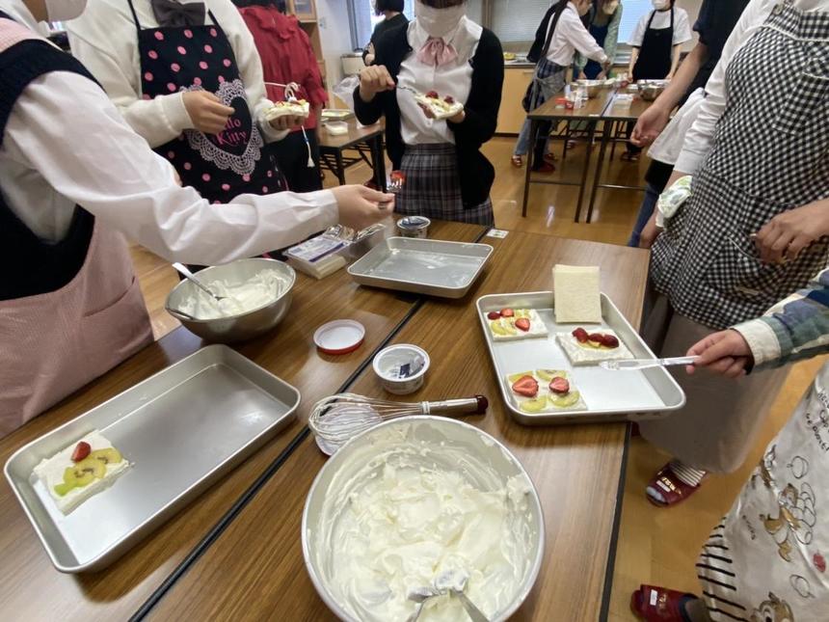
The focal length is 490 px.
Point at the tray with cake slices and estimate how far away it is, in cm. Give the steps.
Pixel: (571, 355)
Endpoints: (476, 305), (675, 409)
Apparent size = sqrt((675 - 476)^2 + (409 - 305)^2) = 225 px
Physical size ≈ 34.4 cm
Depth = focal length * physical size / apparent size = 490 * 34.4 / 225 = 74.9 cm
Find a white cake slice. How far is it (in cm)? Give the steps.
Pixel: (66, 462)
Endpoints: (46, 489), (119, 452)
Apparent size = sqrt((119 - 46)^2 + (489 - 452)^2) = 82 px
Physical size ≈ 9.6 cm
Depth = focal length * physical size / apparent size = 490 * 9.6 / 82 = 57.4 cm
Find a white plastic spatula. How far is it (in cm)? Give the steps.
Pixel: (646, 364)
Endpoints: (599, 365), (698, 360)
Apparent size = sqrt((698 - 599)^2 + (365 - 360)^2) = 99 px
Physical size ≈ 13.9 cm
Depth = focal length * physical size / apparent size = 490 * 13.9 / 99 = 68.8 cm
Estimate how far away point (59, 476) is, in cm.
57.2
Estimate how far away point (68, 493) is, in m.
0.563
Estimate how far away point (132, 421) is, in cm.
67.2
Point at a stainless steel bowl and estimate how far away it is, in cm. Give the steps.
Pixel: (240, 320)
Endpoints: (173, 316), (293, 287)
Apparent size = sqrt((293 - 173)^2 + (316 - 287)^2) = 123 px
Physical size ≈ 19.7 cm
Depth = focal length * physical size / apparent size = 490 * 19.7 / 123 = 78.5 cm
